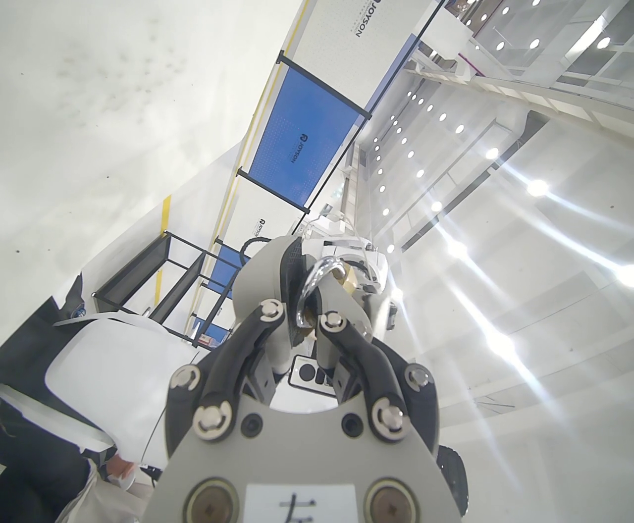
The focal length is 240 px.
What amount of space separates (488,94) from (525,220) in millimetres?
4841

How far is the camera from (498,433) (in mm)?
5486

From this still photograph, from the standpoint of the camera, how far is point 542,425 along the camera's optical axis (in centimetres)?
474.6

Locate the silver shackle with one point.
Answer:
(311, 281)

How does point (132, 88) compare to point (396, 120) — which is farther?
point (396, 120)

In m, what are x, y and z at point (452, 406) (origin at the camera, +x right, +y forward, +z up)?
(4.150, 6.602, -4.158)

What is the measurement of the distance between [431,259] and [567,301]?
377.3cm

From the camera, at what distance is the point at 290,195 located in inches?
152.64

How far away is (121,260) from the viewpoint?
179.0 cm

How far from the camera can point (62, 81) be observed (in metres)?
0.133

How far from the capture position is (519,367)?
5.493 m

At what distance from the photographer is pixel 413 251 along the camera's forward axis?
8.822 metres

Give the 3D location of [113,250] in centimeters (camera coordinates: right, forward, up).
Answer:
(-137.3, 161.1, 8.5)

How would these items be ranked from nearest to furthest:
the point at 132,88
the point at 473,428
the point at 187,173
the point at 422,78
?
the point at 132,88
the point at 187,173
the point at 473,428
the point at 422,78

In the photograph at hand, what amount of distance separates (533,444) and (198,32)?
814.7cm

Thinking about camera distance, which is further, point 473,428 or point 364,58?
point 473,428

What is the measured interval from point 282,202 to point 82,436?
3.846 meters

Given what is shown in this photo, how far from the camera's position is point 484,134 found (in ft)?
24.852
